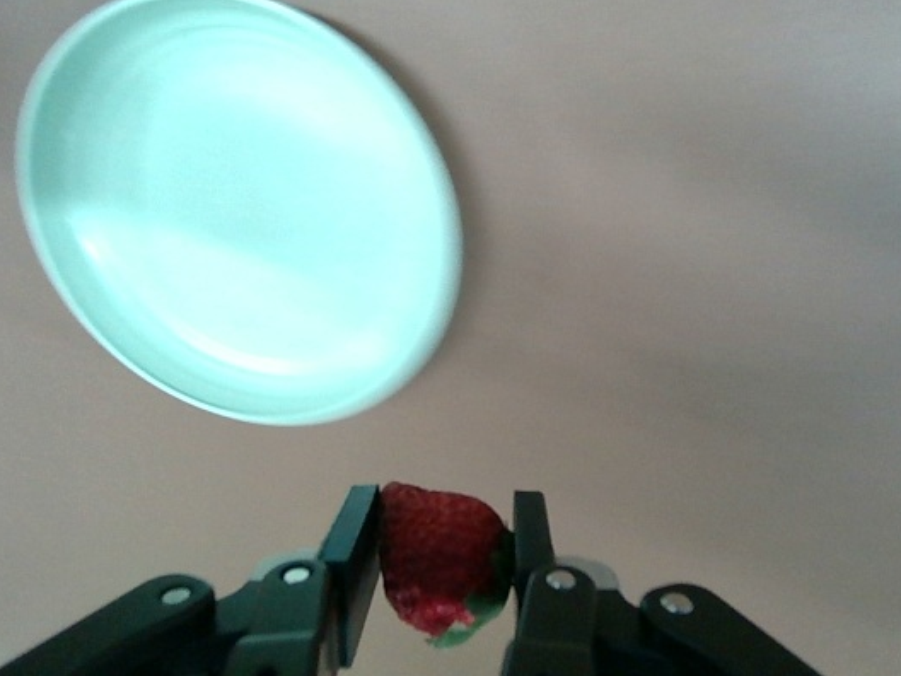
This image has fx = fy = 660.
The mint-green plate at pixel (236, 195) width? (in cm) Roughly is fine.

Around 20 cm

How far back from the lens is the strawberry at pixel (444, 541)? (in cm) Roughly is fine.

Around 14 cm

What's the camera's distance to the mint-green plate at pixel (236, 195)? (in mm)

Around 305 mm

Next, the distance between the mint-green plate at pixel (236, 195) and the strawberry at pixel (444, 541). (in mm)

Around 223 mm

